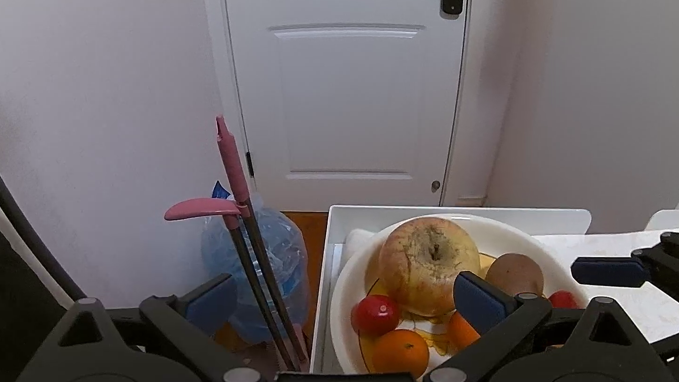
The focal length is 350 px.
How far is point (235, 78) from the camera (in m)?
1.11
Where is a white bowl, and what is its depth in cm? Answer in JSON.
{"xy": [494, 239], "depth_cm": 29.1}
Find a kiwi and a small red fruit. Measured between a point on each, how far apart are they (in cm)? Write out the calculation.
Kiwi: pixel (512, 273), depth ≈ 23.8 cm
Small red fruit: pixel (374, 315), depth ≈ 22.0 cm
Gap across the image ≈ 10.8 cm
Depth gap = 23.8 − 22.0 = 1.8 cm
Distance = √(gap across the image² + depth gap²) = √(10.8² + 1.8²) = 10.9 cm
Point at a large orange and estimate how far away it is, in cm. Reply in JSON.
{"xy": [400, 348], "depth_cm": 19.9}
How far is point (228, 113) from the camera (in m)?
1.18
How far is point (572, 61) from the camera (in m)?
0.69
